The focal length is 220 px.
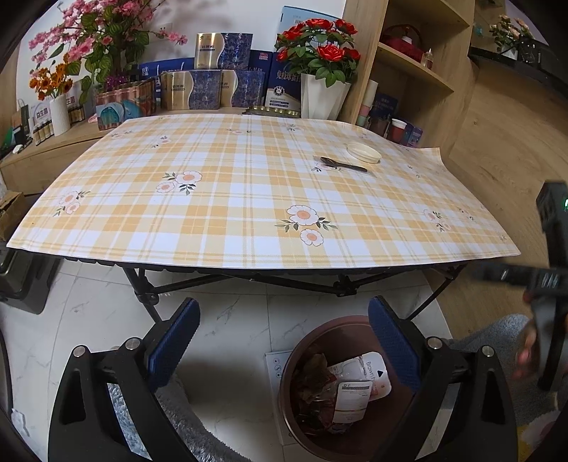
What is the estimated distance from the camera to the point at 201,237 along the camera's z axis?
0.696 feet

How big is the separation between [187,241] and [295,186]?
0.572ft

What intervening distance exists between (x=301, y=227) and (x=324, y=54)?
54.2cm

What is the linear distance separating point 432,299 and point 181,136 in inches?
33.71

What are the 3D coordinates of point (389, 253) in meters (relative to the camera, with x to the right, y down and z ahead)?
(0.131, 0.021, 0.244)

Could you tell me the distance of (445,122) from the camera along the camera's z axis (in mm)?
629

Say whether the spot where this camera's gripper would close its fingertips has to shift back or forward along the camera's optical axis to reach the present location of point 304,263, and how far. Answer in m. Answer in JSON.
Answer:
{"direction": "forward", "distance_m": 0.081}

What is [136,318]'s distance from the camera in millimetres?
553

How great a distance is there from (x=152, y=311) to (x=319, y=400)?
0.389 metres

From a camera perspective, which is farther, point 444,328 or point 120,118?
point 444,328

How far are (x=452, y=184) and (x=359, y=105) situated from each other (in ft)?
1.340

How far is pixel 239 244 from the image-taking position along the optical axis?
0.214 meters

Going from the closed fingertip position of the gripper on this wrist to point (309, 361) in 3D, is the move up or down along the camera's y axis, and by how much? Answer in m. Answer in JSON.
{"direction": "down", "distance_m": 0.227}

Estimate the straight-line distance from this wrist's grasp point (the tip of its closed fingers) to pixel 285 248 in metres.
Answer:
0.095

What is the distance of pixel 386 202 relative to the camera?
0.335m

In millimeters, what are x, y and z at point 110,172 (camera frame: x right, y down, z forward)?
(-288, -108, 272)

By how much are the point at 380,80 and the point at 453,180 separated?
0.609 m

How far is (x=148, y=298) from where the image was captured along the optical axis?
0.332m

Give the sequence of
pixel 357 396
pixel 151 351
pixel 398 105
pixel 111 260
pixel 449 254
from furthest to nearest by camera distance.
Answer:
pixel 398 105 → pixel 357 396 → pixel 449 254 → pixel 111 260 → pixel 151 351

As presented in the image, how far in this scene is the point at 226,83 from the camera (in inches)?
26.75

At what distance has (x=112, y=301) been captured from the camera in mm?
563

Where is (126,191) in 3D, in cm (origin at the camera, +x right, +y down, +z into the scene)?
(-21.7, -6.3, 24.4)

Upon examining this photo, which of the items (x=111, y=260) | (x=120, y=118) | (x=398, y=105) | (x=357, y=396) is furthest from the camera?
(x=398, y=105)

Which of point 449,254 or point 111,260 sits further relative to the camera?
point 449,254

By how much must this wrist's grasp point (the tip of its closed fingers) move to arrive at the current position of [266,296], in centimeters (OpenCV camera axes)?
(-5.4, 16.9, 59.5)

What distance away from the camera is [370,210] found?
12.01 inches
